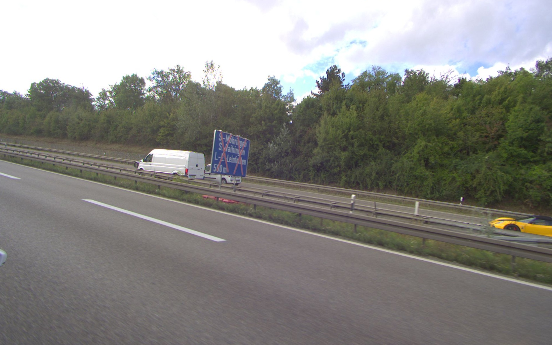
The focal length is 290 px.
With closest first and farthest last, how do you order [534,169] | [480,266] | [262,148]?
[480,266] < [534,169] < [262,148]

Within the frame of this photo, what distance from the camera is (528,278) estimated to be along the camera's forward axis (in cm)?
668

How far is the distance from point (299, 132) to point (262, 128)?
4.78m

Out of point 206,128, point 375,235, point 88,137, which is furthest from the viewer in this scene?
point 88,137

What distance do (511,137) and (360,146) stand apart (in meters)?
13.3

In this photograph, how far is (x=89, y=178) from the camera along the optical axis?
55.8 ft

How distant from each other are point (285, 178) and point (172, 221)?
25.7 metres

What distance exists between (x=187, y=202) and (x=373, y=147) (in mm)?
24496

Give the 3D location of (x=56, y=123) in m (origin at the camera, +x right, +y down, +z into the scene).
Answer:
(-48.55, -10.29, 63.73)

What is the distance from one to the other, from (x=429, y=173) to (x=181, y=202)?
2347 centimetres

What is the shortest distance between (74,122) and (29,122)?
29239 millimetres

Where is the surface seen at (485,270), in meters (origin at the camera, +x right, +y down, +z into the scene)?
(5.20, 2.34, 7.04)

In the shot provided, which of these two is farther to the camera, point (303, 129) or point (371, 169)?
point (303, 129)

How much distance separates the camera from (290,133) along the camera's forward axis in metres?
38.4

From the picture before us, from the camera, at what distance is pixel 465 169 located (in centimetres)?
2577

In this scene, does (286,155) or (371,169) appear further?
(286,155)

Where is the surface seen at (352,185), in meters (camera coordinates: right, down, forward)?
(8.10, 1.38, 30.44)

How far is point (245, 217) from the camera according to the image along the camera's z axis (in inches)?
404

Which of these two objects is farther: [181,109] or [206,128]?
[181,109]

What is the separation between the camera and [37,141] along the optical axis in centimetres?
6508

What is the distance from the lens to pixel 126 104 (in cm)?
6169

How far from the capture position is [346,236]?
900cm

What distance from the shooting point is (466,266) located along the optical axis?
7002mm
